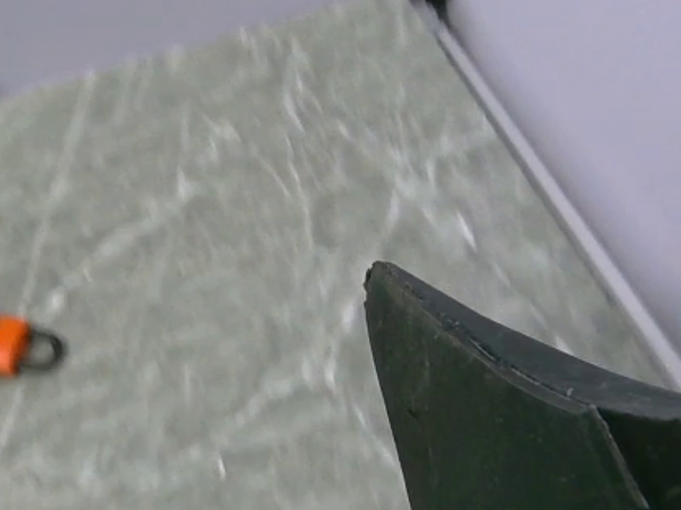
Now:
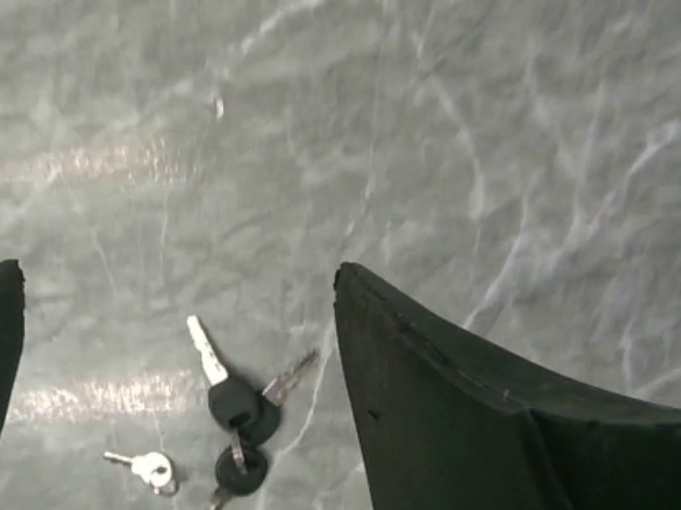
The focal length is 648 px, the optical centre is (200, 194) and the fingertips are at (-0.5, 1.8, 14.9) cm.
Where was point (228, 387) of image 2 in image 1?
out of view
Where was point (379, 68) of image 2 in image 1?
[336, 432]
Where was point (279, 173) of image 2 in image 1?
out of view
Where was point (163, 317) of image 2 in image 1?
out of view
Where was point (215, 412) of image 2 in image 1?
out of view
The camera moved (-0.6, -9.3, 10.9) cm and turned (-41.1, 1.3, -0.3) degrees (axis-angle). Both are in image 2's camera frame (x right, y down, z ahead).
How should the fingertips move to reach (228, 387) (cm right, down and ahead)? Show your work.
Match in image 1: out of view, so can't triangulate
Depth by eye ≈ 29.3 cm
Right of the camera = (x - centre x) · depth / focal length = (228 - 200) · 29.3 / 648 = 1.3 cm
Down from the camera = (y - centre y) · depth / focal length = (387 - 194) · 29.3 / 648 = 8.7 cm
From the fingertips = (right, down, depth) - fingertips = (1.3, 8.7, 29.3) - (-0.5, 1.8, 14.9) = (1.8, 6.9, 14.4) cm
Between the fingers? no
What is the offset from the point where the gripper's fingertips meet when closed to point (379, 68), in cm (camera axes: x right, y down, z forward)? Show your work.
Match in image 1: (336, 432)
Lens distortion: small
Corrected for the turn = (336, 432) rotated by (41.1, -1.3, 0.3) degrees = (321, -53)
Shift in y = -53 - 68 = -121 px
Pixels from centre = -53 - 194 = -247 px
Depth = (focal length · move down - pixels from centre · move ahead) / shift = (648 · (-9.3) - (-247) · 10.9) / (-121) = (-6026.4 - (-2692.3)) / (-121) = -3334.1 / (-121) = 27.6 cm
Right of the camera = (x - centre x) · depth / focal length = (379 - 200) · 27.6 / 648 = 7.6 cm
Down from the camera = (y - centre y) · depth / focal length = (68 - 194) · 27.6 / 648 = -5.4 cm
From the fingertips = (right, down, depth) - fingertips = (7.6, -5.4, 27.6) - (-0.5, 1.8, 14.9) = (8.1, -7.2, 12.7) cm
Between the fingers? no
